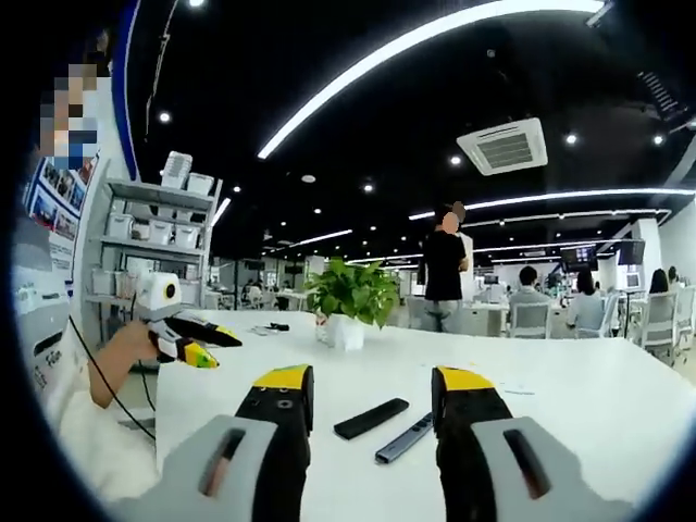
Q1. which one is more distant the surface at (452, 231) or the surface at (400, 261)
A1. The surface at (400, 261).

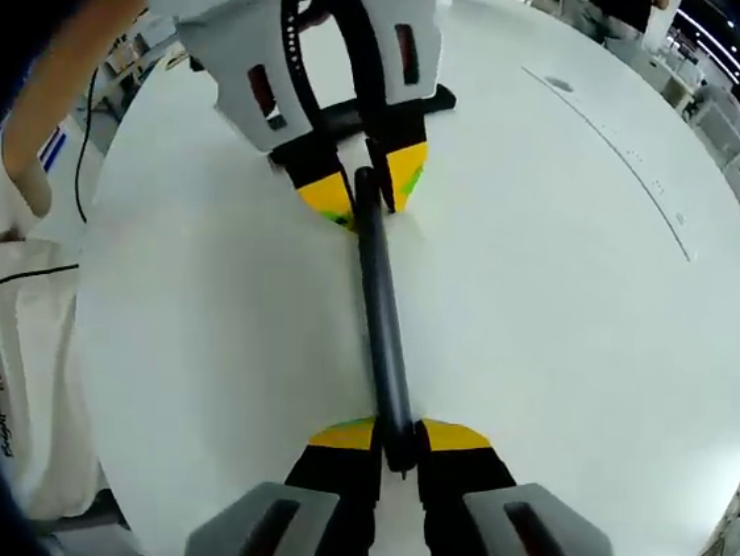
Q2. which one is more distant the surface at (502, 208) or the surface at (574, 294)
A2. The surface at (502, 208).

